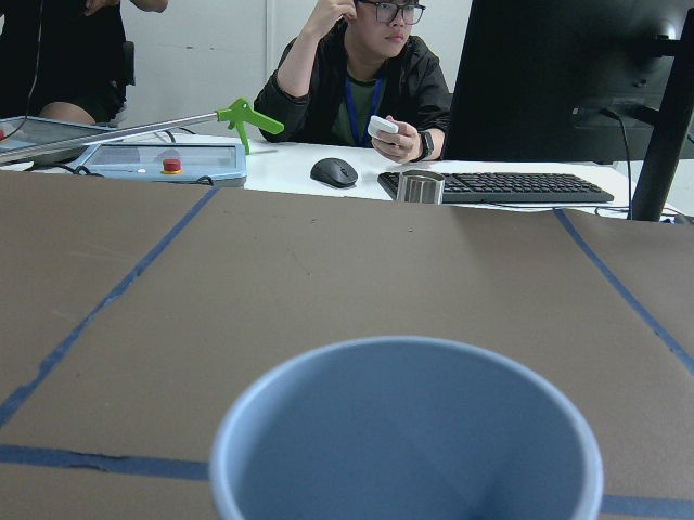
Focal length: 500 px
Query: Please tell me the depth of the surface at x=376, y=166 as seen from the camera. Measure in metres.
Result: Around 1.095 m
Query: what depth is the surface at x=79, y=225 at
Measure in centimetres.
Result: Around 47.1 cm
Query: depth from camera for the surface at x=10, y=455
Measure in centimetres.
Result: Around 23.2 cm
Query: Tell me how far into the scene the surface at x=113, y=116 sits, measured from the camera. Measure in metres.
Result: Around 1.590 m
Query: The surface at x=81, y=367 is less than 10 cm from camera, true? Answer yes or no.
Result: No
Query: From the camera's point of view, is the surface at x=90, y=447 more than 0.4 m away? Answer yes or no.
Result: No
